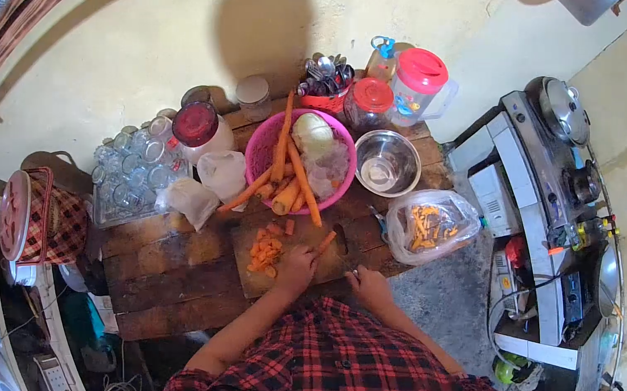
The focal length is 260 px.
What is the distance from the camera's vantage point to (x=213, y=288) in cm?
55.8

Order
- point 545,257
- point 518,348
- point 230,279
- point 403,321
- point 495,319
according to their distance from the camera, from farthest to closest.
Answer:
point 495,319 → point 518,348 → point 545,257 → point 230,279 → point 403,321

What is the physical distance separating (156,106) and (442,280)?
1680 mm

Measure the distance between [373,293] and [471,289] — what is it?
133.1 centimetres

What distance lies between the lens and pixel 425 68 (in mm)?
518

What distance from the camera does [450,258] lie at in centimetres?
142.1

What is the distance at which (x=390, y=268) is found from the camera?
2.017ft

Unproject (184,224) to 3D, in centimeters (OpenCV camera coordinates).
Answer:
(-34.9, 7.3, 62.7)

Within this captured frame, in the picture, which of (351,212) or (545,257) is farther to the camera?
(545,257)

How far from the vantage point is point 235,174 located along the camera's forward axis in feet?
1.80

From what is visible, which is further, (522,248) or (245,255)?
(522,248)

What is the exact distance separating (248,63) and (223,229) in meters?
0.43

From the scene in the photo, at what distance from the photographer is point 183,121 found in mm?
491

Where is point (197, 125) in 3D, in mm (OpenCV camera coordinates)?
(-247, -150, 494)

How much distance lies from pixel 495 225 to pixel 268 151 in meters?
1.60

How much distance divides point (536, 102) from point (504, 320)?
1.45 metres

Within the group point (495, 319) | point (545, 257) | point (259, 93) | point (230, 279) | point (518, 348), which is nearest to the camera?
point (230, 279)

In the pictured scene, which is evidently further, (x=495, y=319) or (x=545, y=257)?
(x=495, y=319)

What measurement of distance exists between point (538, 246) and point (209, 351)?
144.5cm

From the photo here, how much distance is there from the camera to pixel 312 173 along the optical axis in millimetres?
582

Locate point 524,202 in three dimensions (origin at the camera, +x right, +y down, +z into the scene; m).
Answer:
(1.074, 0.020, 0.984)

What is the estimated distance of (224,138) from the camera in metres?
0.58

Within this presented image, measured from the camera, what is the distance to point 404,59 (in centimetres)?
52.0
